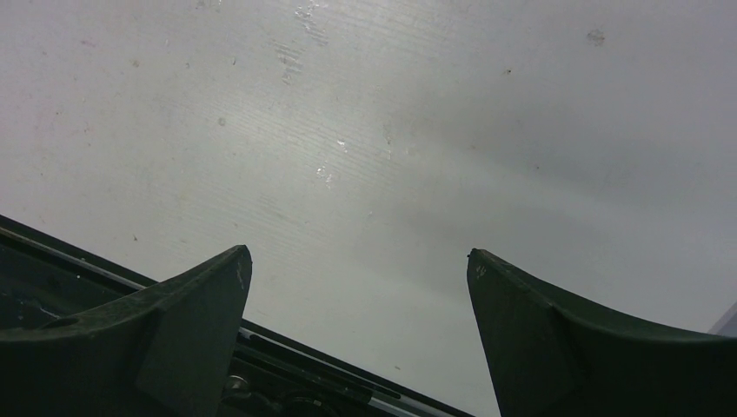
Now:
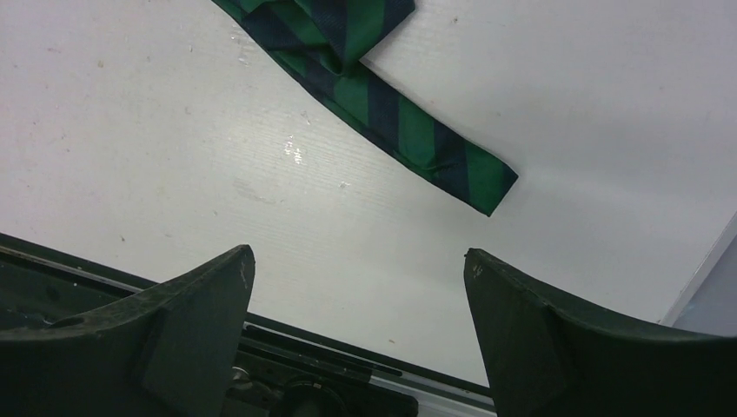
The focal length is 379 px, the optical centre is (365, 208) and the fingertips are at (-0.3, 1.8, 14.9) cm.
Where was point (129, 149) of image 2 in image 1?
[155, 152]
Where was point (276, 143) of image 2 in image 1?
[309, 166]
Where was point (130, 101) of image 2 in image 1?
[162, 104]
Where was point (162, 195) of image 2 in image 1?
[182, 201]
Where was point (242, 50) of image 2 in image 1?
[287, 70]
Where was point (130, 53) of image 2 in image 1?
[169, 57]
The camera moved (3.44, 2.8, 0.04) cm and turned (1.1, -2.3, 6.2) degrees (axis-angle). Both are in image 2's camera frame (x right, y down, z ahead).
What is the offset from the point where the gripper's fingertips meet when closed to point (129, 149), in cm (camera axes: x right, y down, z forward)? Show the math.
In image 1: (155, 152)
Lens distortion: small
With the camera's turn undone = (155, 152) rotated by (-1.1, 2.3, -6.2) degrees = (171, 182)
Disparity in x = 171 - 129 = 42 px
Pixels from centre = 171 - 365 = -194 px
Depth = (focal length · move right - pixels from centre · move ahead) / disparity = (379 · 3.44 - (-194) · 0.04) / 42 = (1303.76 - (-7.76)) / 42 = 1311.52 / 42 = 31.2 cm
Right of the camera ≈ -19.7 cm
Down from the camera ≈ -4.9 cm
Offset = (right, down, depth) - fingertips = (-19.7, -4.9, 31.2) - (-0.3, 1.8, 14.9) = (-19.4, -6.7, 16.3) cm
Is that point where the fingertips would close? no
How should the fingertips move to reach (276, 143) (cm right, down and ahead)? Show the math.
In image 1: (309, 166)
Lens distortion: small
With the camera's turn undone = (309, 166) rotated by (-1.1, 2.3, -6.2) degrees = (321, 179)
Disparity in x = 321 - 276 = 45 px
Pixels from centre = 321 - 365 = -44 px
Depth = (focal length · move right - pixels from centre · move ahead) / disparity = (379 · 3.44 - (-44) · 0.04) / 45 = (1303.76 - (-1.76)) / 45 = 1305.52 / 45 = 29.0 cm
Right of the camera = (x - centre x) · depth / focal length = (276 - 365) · 29.0 / 379 = -6.8 cm
Down from the camera = (y - centre y) · depth / focal length = (143 - 208) · 29.0 / 379 = -5.0 cm
Offset = (right, down, depth) - fingertips = (-6.8, -5.0, 29.0) - (-0.3, 1.8, 14.9) = (-6.5, -6.8, 14.1) cm
Is that point where the fingertips would close? no
